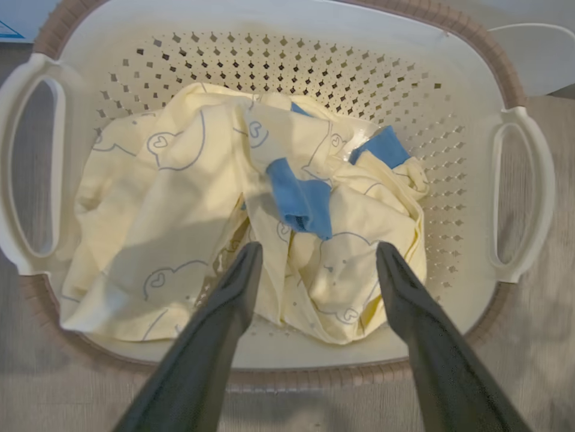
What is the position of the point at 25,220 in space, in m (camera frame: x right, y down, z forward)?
(-0.258, 0.004, 0.310)

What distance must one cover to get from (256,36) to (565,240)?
0.439 meters

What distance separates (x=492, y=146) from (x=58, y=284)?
266 millimetres

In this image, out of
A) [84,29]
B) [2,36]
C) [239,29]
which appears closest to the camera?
[84,29]

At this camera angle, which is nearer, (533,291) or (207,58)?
(207,58)

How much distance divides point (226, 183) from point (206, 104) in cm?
5.6

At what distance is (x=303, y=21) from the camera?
0.198 m

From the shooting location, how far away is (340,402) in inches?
12.88

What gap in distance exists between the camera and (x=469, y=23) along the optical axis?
6.80 inches

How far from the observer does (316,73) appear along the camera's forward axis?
24.4cm

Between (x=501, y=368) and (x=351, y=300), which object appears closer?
(x=351, y=300)

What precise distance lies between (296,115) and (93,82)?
0.446 feet

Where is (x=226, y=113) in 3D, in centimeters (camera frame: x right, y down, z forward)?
(-4.0, -6.8, 19.9)

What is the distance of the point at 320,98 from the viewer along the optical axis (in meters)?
0.272

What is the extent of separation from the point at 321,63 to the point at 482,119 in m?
0.129

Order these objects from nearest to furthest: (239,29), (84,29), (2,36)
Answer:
(84,29)
(239,29)
(2,36)

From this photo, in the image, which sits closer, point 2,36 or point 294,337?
point 294,337

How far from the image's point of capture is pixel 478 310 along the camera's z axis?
0.171 metres

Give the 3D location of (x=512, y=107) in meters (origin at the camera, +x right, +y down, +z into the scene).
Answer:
(0.140, -0.068, 0.165)

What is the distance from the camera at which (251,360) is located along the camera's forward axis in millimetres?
177

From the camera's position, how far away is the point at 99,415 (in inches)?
12.38

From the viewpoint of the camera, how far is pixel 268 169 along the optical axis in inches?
7.84

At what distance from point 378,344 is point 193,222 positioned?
145 millimetres
